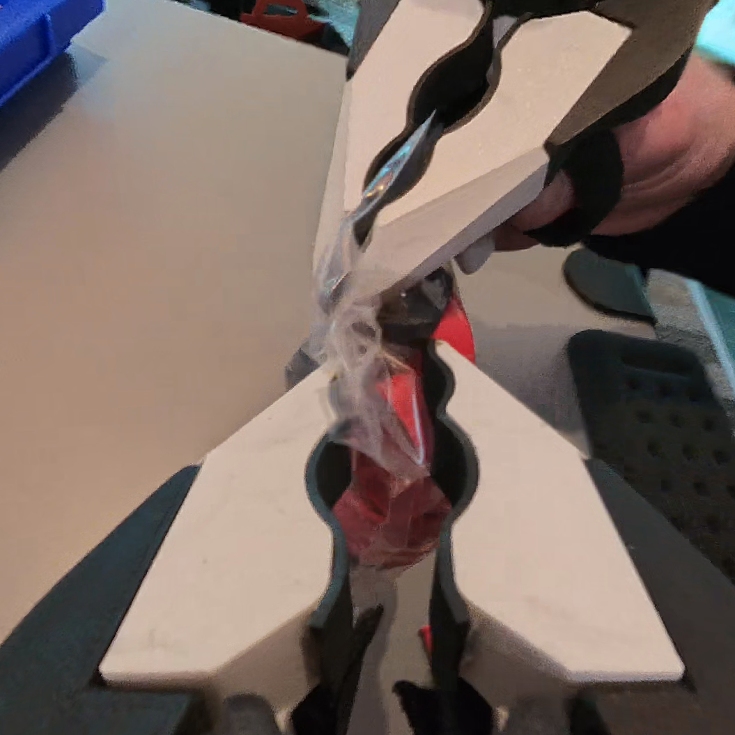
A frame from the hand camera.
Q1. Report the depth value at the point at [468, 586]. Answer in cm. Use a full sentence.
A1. Seen from the camera, the point at [468, 586] lies at a depth of 7.0 cm.

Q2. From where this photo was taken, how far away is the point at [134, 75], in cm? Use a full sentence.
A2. Seen from the camera, the point at [134, 75] lies at a depth of 38.6 cm.

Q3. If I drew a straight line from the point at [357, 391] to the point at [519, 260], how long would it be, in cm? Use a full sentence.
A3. In the real scene, the point at [357, 391] and the point at [519, 260] are separated by 31.1 cm, point to point.

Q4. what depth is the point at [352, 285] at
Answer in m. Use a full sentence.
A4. Seen from the camera, the point at [352, 285] lies at a depth of 0.135 m.

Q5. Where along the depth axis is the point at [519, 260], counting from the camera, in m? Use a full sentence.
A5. In camera coordinates, the point at [519, 260] has a depth of 0.397 m.

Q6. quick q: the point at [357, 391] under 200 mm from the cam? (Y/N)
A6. Y

